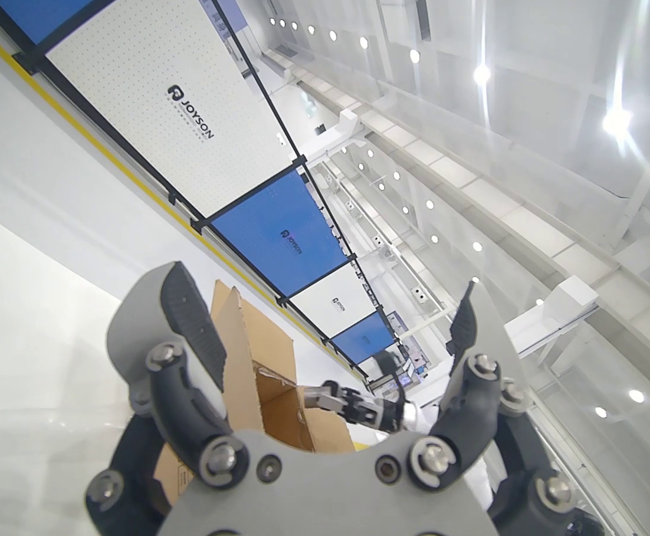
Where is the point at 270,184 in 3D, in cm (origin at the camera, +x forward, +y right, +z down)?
(259.0, -49.6, -76.9)

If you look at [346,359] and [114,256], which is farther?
[346,359]

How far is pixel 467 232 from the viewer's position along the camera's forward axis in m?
9.023

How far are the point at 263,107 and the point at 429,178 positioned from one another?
885.2cm

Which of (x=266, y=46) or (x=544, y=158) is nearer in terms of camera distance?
(x=544, y=158)

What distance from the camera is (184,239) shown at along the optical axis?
7.533 feet

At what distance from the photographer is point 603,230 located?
6490 millimetres

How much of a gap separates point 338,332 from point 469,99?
7.650 metres

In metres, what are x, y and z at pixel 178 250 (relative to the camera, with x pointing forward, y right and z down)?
(2.116, -1.103, -0.134)

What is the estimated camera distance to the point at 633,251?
19.544 feet

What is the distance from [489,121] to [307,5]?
330.11 inches

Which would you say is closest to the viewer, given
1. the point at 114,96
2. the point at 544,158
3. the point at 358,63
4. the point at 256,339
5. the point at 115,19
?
the point at 256,339

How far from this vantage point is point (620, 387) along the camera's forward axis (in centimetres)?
656.8

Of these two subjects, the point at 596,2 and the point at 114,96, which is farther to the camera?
the point at 596,2

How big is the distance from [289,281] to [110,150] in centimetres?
214.6

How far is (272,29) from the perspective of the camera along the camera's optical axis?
12.038 metres

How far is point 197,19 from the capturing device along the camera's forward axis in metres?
1.674

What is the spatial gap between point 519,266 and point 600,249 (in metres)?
1.856

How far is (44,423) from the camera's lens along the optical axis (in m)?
0.322

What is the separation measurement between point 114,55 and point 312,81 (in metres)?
12.162

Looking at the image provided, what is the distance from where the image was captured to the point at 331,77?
455.57 inches

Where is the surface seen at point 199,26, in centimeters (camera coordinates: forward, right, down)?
(170.0, -78.9, -151.3)

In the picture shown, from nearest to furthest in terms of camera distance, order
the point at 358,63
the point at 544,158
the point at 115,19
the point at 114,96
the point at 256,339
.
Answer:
1. the point at 256,339
2. the point at 115,19
3. the point at 114,96
4. the point at 544,158
5. the point at 358,63
